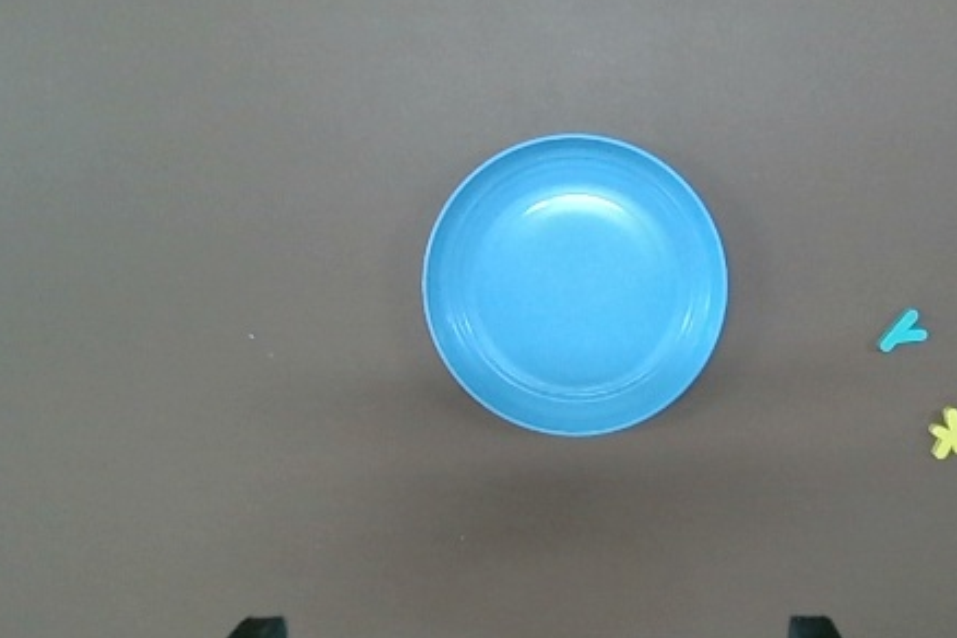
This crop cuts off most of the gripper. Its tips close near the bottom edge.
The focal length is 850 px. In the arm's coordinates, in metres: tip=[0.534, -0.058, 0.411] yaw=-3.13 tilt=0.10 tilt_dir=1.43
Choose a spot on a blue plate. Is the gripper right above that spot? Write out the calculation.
Blue plate: pixel (575, 278)
Going straight down, the gripper lands at: (588, 296)
Error right in the picture ≈ -0.008 m
Error up in the picture ≈ 0.011 m
Picture right, in the arm's axes = (cos(yaw), sin(yaw)) = (cos(-3.13), sin(-3.13)) = (-1.000, -0.012)
Picture up, in the arm's axes = (-sin(yaw), cos(yaw)) = (0.012, -1.000)
Move = error right × picture right + error up × picture up = -0.008 × (-1.000, -0.012) + 0.011 × (0.012, -1.000) = (0.008, -0.011) m
New position = tip + move = (0.534, -0.058) + (0.008, -0.011) = (0.542, -0.069) m
Distance to move = √(0.008² + (-0.011)²) = 0.014 m
Lined up (within 0.02 m)? 0.014 < 0.02, so yes
